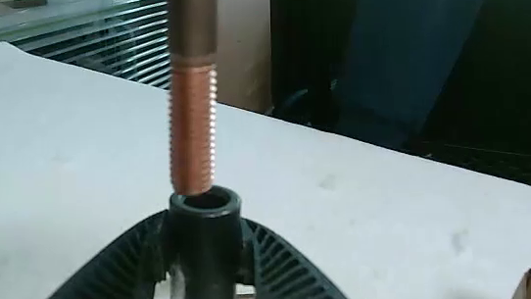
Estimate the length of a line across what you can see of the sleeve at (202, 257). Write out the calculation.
True size: about 2.2 cm
Endpoints: (162, 251), (241, 263)
Apparent size = sqrt((241 - 162)^2 + (263 - 251)^2) = 80 px
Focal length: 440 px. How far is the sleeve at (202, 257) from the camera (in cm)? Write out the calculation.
Depth = focal length * true size / apparent size = 440 * 2.2 / 80 = 12.1 cm
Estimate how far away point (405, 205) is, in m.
0.365
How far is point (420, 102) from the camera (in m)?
0.461
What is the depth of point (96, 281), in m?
0.097
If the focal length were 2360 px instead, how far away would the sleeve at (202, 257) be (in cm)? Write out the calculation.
Depth = focal length * true size / apparent size = 2360 * 2.2 / 80 = 64.9 cm
